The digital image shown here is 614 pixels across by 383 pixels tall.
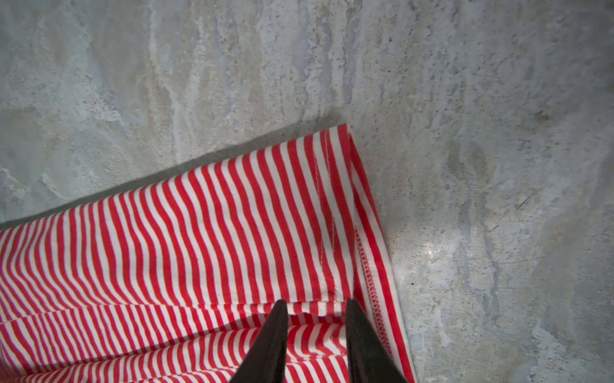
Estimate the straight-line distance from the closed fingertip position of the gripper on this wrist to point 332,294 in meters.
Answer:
0.04

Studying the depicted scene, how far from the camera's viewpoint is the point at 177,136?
13.8 cm

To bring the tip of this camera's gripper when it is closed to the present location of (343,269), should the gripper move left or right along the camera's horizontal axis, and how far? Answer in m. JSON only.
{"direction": "right", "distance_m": 0.018}

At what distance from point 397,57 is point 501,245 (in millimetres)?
110

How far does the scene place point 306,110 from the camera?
0.12 metres

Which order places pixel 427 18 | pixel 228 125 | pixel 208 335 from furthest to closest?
pixel 208 335
pixel 228 125
pixel 427 18

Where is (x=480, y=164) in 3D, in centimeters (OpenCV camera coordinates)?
(8.6, -1.2, 11.3)

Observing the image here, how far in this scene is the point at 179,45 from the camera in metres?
0.13

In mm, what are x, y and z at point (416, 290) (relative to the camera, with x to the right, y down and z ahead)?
(61, 57, 129)

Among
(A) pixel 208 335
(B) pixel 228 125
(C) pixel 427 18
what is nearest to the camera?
(C) pixel 427 18

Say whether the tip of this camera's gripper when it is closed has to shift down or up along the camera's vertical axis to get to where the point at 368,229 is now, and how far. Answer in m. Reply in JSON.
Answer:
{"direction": "up", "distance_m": 0.028}

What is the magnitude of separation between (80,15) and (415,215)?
234mm

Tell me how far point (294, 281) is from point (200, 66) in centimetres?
13.4

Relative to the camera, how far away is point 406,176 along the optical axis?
0.393ft

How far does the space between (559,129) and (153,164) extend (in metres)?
0.23

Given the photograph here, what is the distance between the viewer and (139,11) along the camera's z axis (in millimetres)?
129

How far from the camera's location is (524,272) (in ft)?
0.39

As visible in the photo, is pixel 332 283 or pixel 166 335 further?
pixel 166 335

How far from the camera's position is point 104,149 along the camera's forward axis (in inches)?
5.83

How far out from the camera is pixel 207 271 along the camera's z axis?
143mm

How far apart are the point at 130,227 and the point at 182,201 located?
0.153ft

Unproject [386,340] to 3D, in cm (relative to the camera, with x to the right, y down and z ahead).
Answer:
(4.4, 8.8, 13.3)

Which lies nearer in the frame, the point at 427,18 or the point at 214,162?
the point at 427,18

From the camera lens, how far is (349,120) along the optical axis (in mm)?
120

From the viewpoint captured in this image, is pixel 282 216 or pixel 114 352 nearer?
pixel 282 216

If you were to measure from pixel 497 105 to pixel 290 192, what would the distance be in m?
0.11

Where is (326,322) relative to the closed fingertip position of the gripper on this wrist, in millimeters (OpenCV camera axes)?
(8, 28, 40)
